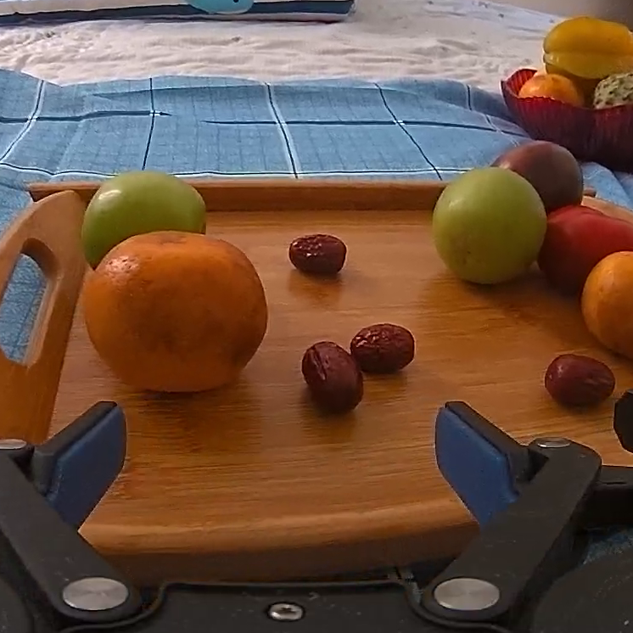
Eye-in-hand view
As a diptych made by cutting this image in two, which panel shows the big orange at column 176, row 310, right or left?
left
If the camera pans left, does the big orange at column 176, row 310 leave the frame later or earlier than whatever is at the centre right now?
later
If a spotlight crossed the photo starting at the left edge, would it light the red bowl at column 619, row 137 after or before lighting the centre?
after
